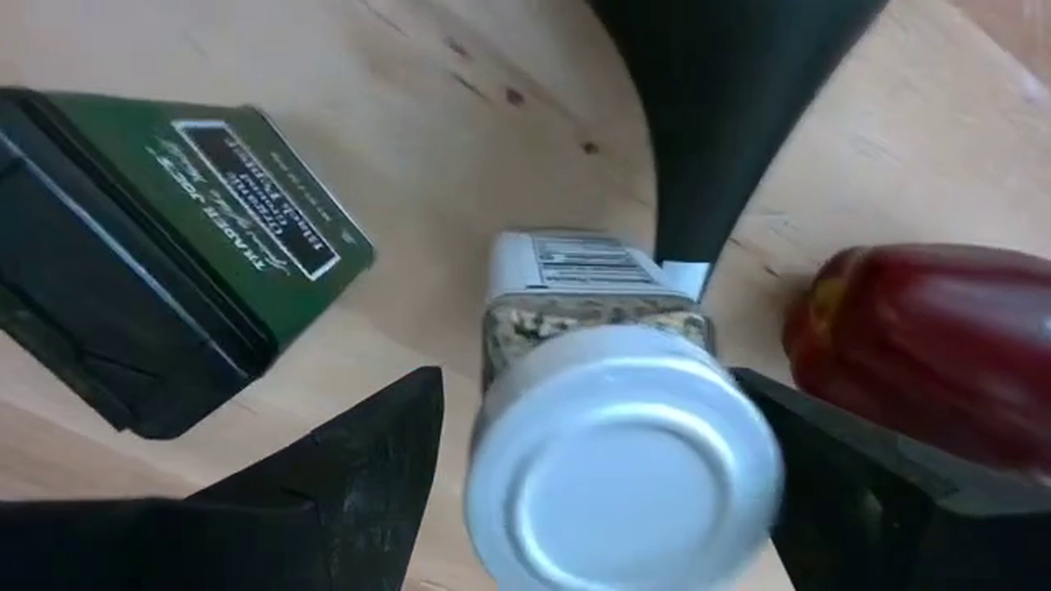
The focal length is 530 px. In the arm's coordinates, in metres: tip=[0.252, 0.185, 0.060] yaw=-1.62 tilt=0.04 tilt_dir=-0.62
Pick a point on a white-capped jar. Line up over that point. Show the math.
White-capped jar: at (616, 427)
Where the gripper would land: (587, 388)
Offset right in the picture ~ -0.002 m
Offset up in the picture ~ 0.016 m, after correcting for the viewing angle (in raw pixels, the point is below the landing spot)
Picture right, in the arm's axes = (cos(yaw), sin(yaw)) = (cos(-1.62), sin(-1.62)) = (-0.049, -0.999)
Picture up, in the arm's axes = (-sin(yaw), cos(yaw)) = (0.999, -0.049)
Move = offset right * picture right + offset up * picture up = -0.002 * (-0.049, -0.999) + 0.016 * (0.999, -0.049) = (0.016, 0.001) m
New position = tip + move = (0.252, 0.185) + (0.016, 0.001) = (0.268, 0.186) m
Distance to move = sqrt(0.016**2 + 0.001**2) = 0.016 m
Lined up before moving (within 0.02 m)? 0.016 < 0.02, so yes
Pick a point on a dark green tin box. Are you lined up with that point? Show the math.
Dark green tin box: at (165, 230)
Where the gripper would land: (587, 388)
Offset right in the picture ~ -0.073 m
Offset up in the picture ~ 0.034 m
Picture right, in the arm's axes = (cos(yaw), sin(yaw)) = (cos(-1.62), sin(-1.62)) = (-0.049, -0.999)
Picture up, in the arm's axes = (-sin(yaw), cos(yaw)) = (0.999, -0.049)
Move = offset right * picture right + offset up * picture up = -0.073 * (-0.049, -0.999) + 0.034 * (0.999, -0.049) = (0.038, 0.071) m
New position = tip + move = (0.252, 0.185) + (0.038, 0.071) = (0.290, 0.256) m
Distance to move = sqrt(0.038**2 + 0.071**2) = 0.081 m
Lined up (within 0.02 m)? 0.081 >= 0.02, so no
